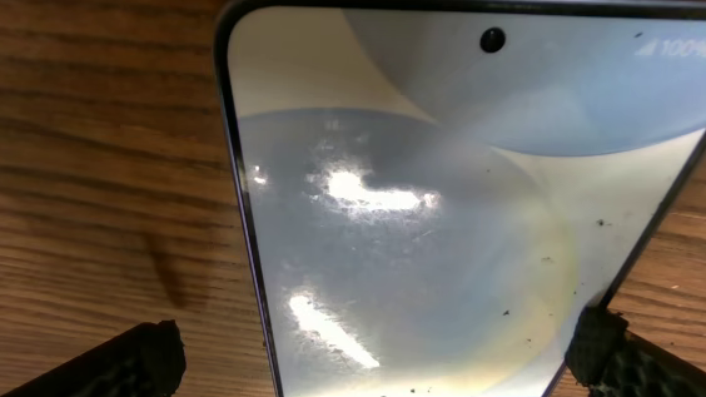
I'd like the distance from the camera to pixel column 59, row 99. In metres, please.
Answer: The depth is 0.070 meters.
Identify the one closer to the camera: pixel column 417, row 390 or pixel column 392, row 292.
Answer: The closer one is pixel column 392, row 292.
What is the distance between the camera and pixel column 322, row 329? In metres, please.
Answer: About 0.104 meters.
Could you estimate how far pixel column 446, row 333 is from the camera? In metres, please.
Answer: Close to 0.103 meters.
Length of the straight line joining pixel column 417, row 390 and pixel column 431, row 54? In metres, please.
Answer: That's roughly 0.095 meters.
